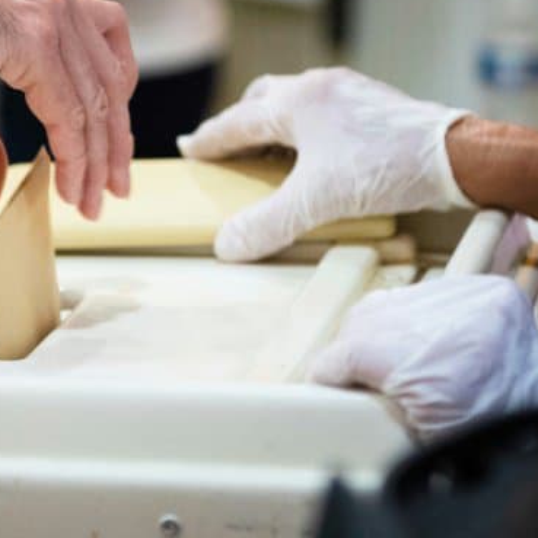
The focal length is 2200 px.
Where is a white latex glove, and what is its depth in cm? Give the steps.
Pixel: (331, 155)
Endpoints: (185, 155), (465, 114)
Apparent span = sqrt((465 - 185)^2 + (155 - 114)^2) = 283 px
True span ≈ 16.3 cm
Distance from the camera = focal length * true span / apparent span = 2200 * 16.3 / 283 = 126.7 cm
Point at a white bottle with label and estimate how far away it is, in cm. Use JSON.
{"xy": [513, 64], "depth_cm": 254.6}
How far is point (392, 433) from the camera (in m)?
1.022
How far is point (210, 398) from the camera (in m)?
1.028
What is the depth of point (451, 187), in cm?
126.5
